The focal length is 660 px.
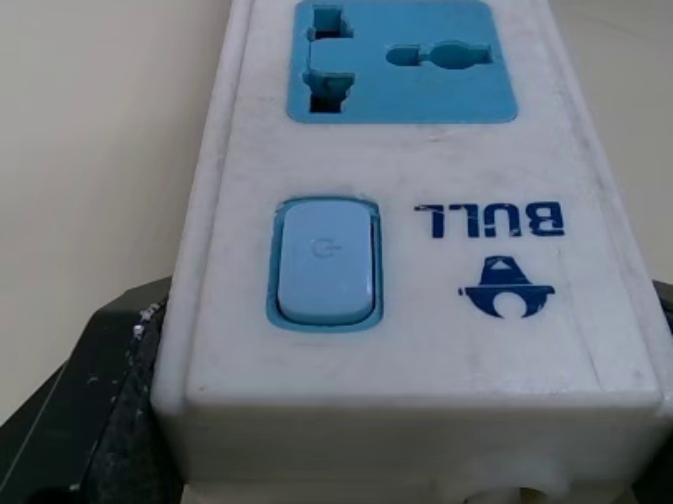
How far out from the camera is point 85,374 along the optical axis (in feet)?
0.215

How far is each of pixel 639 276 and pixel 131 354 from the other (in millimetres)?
55

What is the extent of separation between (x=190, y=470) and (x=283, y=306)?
2.2 centimetres

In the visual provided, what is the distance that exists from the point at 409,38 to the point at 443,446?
0.062 metres

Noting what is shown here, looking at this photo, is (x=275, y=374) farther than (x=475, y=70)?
No

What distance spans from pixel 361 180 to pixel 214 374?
1.20 inches

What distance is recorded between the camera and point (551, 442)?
6.8 cm

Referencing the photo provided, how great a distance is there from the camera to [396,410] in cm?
6.4

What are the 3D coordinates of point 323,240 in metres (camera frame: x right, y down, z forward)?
(-0.002, -0.001, 0.074)

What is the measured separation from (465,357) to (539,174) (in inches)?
1.11

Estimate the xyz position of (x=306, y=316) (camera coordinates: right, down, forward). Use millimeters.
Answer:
(-3, 7, 69)

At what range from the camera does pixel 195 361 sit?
0.067m

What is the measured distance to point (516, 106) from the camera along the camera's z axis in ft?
0.296

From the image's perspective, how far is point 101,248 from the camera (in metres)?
0.114

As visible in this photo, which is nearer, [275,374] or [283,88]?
[275,374]

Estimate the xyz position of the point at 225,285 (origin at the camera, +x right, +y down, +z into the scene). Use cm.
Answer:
(-1.2, 0.4, 7.2)

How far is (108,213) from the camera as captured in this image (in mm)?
119

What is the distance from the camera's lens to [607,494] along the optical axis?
7.6 cm

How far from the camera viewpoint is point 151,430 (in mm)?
69

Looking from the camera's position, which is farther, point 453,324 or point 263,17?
point 263,17
